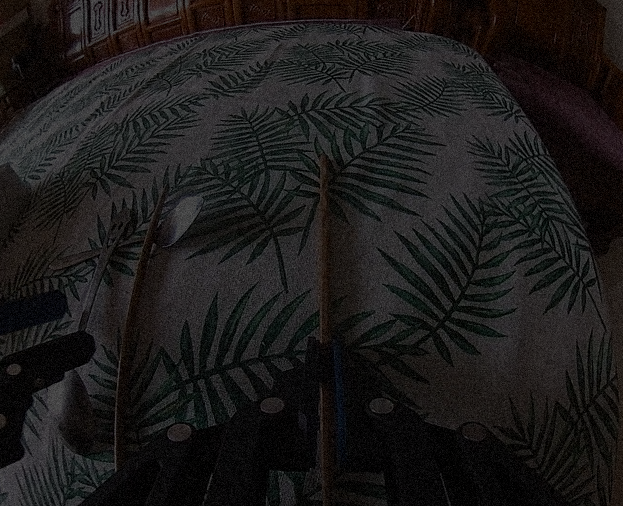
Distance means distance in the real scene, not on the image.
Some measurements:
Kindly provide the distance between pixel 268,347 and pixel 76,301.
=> 5.4 in
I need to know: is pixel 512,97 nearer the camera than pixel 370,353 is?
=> no
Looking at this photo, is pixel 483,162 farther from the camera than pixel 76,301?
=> yes
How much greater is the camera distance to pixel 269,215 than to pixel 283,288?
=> 1.0 in
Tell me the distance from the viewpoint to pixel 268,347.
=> 5.1 in
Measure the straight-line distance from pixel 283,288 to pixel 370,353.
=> 2.1 in
